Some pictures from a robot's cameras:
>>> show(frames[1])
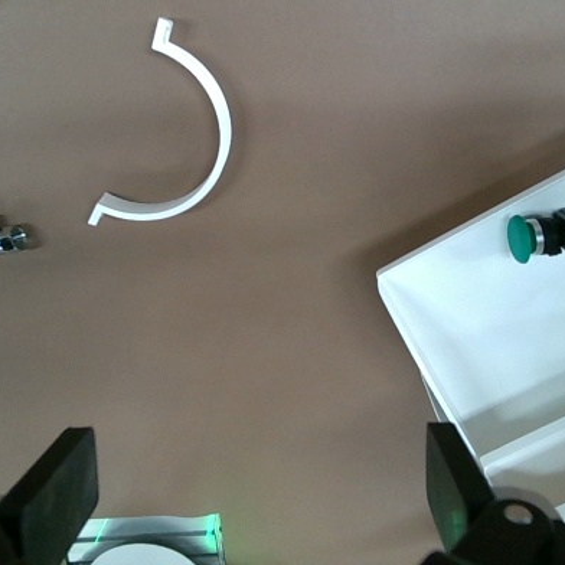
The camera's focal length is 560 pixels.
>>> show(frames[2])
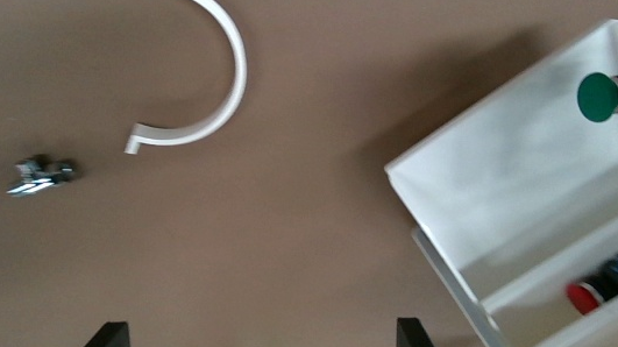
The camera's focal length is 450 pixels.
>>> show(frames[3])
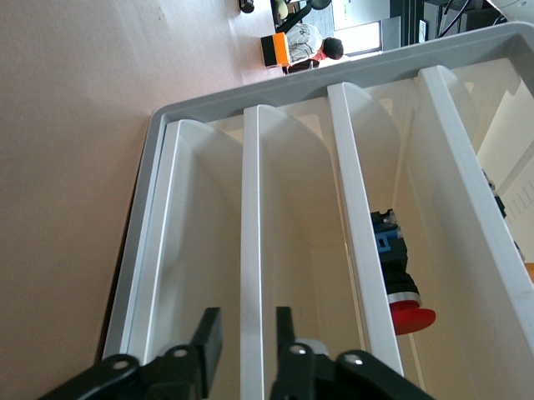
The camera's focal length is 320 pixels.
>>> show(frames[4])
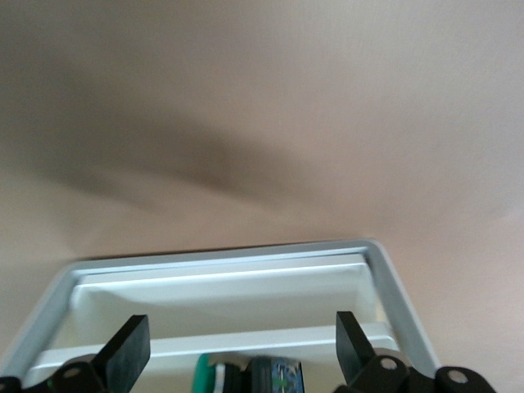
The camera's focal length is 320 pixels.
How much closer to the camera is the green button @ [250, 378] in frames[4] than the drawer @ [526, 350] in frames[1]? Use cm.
27.0 cm
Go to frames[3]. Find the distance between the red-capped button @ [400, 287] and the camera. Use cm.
19.6 cm
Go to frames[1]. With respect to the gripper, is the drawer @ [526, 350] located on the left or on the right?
right
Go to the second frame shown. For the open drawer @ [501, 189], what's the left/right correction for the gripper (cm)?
right by 22.9 cm
